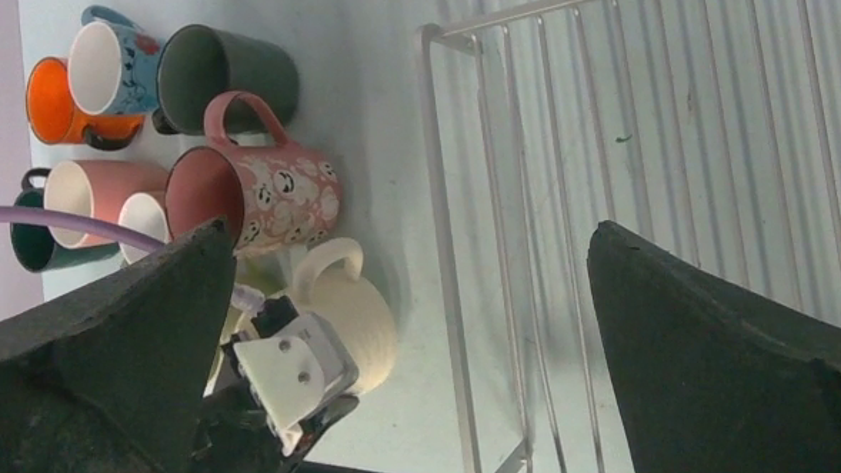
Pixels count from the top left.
> If the gripper were to line up with the rack at (736, 106), would it shift left or right?
right
> What's the camera depth reading for the rack at (736, 106)? Answer in centimetres. Number only.
37.6
